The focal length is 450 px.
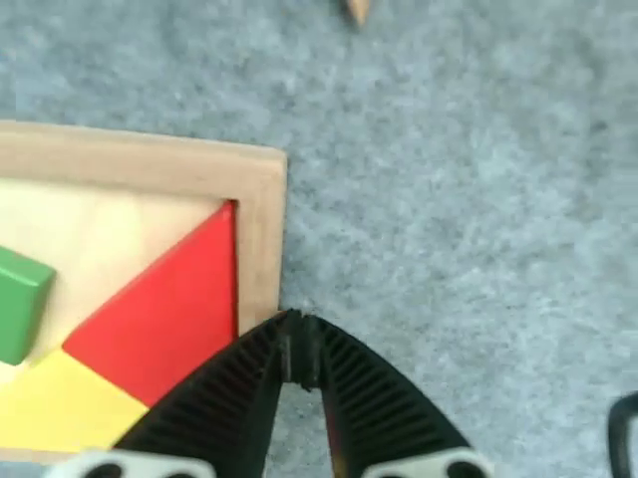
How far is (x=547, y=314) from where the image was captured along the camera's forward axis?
13.3cm

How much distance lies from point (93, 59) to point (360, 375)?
0.305ft

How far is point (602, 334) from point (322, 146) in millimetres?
102

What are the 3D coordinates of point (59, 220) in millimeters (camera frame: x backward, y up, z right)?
(-122, 5, -73)

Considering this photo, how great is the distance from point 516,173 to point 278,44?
6.5 cm

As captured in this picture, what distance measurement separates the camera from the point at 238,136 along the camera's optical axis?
0.11 metres

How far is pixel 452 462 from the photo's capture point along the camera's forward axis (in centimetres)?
7.4

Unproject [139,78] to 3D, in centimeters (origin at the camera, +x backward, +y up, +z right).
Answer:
(-10.3, 3.7, -4.4)

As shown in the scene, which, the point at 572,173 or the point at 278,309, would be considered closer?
the point at 572,173

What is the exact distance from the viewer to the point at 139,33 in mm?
98

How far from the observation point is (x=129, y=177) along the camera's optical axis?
10.8cm

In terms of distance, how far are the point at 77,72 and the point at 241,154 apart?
0.04 metres

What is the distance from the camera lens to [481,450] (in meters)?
0.17

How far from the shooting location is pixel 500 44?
0.10 meters

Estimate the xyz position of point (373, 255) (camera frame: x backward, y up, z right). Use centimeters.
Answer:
(-12.5, -0.4, 1.2)

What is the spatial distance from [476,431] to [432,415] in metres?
0.09

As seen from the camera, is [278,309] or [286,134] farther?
[278,309]

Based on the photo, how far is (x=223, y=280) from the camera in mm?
123

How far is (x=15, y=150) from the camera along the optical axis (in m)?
0.11

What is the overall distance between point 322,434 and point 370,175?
0.336ft
